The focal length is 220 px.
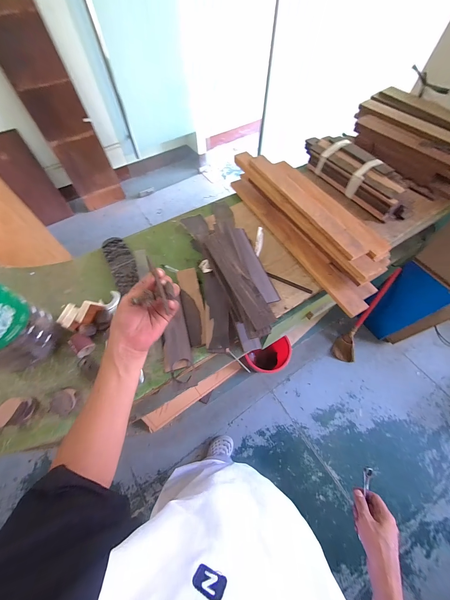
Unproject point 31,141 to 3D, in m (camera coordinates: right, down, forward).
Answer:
(-1.609, -1.317, 1.851)

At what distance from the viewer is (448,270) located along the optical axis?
108.4 centimetres

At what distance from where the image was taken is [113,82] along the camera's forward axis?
1.64 meters

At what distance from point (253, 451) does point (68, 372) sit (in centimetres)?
118.2

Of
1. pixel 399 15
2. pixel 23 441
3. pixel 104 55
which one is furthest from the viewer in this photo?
pixel 104 55

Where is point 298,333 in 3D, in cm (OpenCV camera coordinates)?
(51.0, 23.2, 154.0)

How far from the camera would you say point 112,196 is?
2.31 metres

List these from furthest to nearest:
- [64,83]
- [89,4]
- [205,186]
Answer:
[205,186], [64,83], [89,4]

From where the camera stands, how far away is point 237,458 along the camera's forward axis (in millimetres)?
1271

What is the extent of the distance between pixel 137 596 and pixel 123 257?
62.6 centimetres

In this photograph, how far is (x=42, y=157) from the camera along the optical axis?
1.89m

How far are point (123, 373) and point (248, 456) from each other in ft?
4.13

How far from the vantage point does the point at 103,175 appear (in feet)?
7.22

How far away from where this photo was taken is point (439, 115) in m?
0.81

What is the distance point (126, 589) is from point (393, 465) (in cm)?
167.8

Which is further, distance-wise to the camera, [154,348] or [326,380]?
[326,380]

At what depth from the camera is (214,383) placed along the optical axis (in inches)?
54.78

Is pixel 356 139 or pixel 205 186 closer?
pixel 356 139

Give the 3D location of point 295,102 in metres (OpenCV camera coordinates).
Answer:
(0.401, -1.127, 1.272)

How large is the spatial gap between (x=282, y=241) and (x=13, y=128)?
2.50 meters

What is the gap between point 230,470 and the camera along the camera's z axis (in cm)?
43.7

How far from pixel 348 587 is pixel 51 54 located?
11.930ft

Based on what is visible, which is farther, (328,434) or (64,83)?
(64,83)
